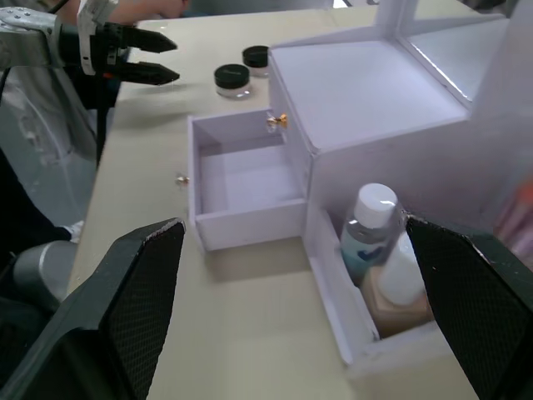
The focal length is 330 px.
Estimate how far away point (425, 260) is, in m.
0.09
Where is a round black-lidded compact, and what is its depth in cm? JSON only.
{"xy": [231, 77], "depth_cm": 47.0}
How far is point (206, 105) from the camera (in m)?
0.47
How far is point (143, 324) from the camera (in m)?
0.07
